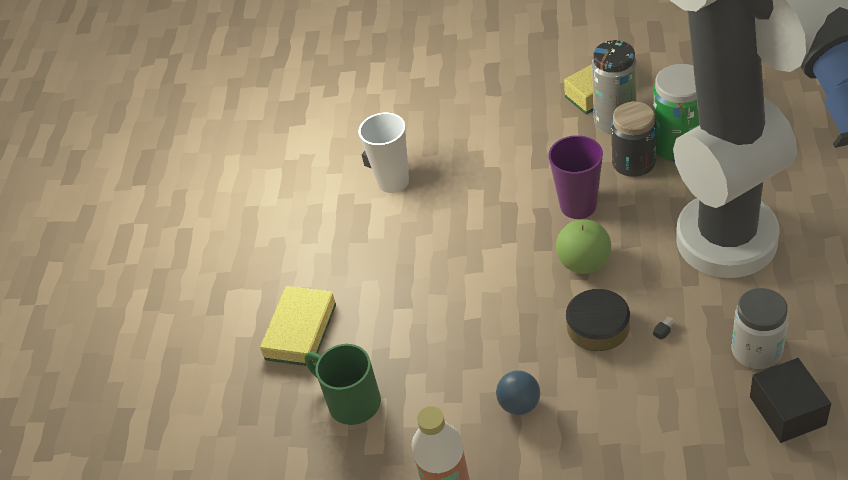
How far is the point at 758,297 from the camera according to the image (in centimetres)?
144.4

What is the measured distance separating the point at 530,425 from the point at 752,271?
0.383 metres

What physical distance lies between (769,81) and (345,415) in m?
0.879

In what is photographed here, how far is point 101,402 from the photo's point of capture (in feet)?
5.236

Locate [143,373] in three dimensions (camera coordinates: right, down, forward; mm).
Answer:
(-394, 187, 1620)

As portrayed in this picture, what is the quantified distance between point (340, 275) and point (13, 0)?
3.459 ft

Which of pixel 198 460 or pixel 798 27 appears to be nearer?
pixel 798 27

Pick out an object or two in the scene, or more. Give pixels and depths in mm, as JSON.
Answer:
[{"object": "jar", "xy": [633, 139], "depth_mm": 1678}, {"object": "box", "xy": [790, 400], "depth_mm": 1393}]

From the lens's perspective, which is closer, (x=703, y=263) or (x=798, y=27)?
(x=798, y=27)

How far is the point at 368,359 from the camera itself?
1.480m

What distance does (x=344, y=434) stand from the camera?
150.7 cm

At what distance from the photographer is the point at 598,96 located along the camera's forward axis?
5.771ft

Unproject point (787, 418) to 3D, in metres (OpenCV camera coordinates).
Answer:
(0.434, 0.213, 1.377)

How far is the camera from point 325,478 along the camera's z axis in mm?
1467

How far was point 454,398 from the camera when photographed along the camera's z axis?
4.991 feet

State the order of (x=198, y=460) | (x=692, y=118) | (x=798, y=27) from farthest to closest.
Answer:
1. (x=692, y=118)
2. (x=198, y=460)
3. (x=798, y=27)

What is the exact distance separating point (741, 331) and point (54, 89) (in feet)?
4.253

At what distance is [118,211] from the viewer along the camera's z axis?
72.64 inches
